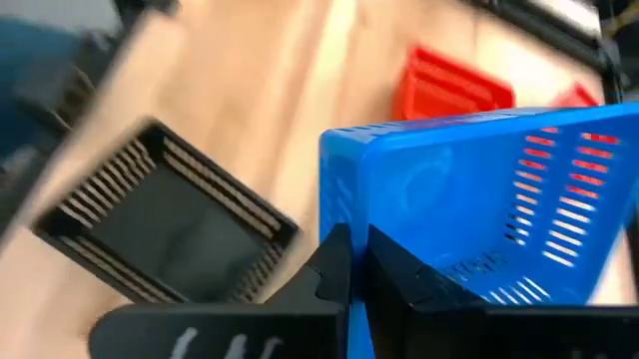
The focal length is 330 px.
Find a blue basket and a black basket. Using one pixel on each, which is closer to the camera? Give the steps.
Blue basket: pixel (493, 188), depth ≈ 18.6 cm
Black basket: pixel (161, 223), depth ≈ 28.2 cm
Compare the depths: 18.6 < 28.2
Closer: blue basket
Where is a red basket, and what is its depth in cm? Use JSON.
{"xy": [444, 89], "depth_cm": 41.6}
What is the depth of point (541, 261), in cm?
18.8
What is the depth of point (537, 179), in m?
0.184
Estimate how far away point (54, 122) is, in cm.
25.4
